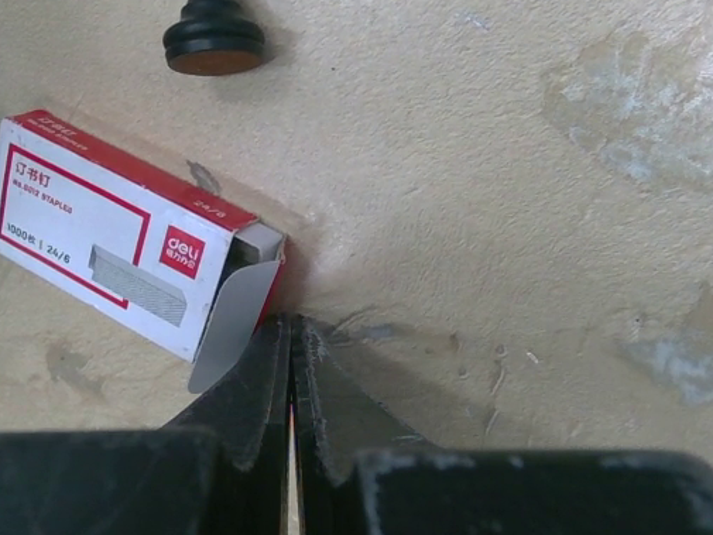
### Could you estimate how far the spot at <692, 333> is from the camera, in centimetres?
Estimated at 12.7 cm.

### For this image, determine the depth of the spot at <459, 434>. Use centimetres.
14.8 cm, roughly.

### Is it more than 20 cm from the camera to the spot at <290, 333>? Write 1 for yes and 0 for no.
0

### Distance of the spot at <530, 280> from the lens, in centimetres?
The spot at <530, 280> sits about 13.3 cm away.

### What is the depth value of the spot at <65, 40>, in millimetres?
Depth: 146 mm.

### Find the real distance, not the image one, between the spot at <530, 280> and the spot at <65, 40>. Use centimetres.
Best guess: 12.5 cm.

